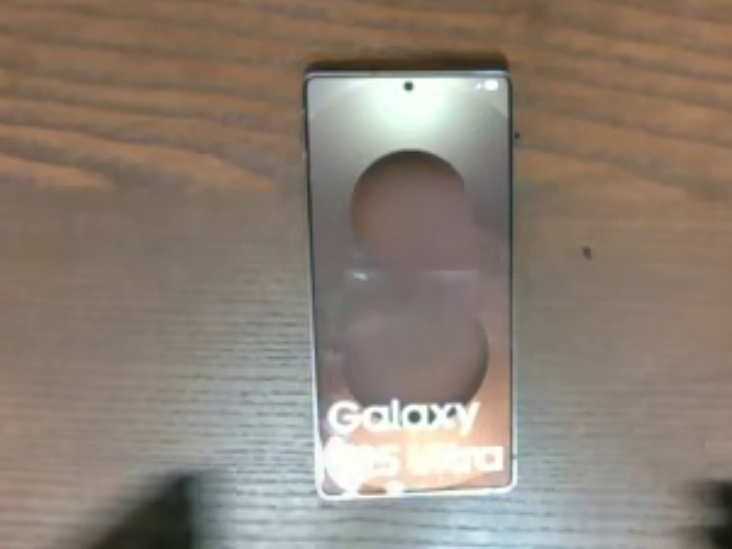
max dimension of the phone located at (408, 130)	16.3cm
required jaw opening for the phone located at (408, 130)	7.6cm
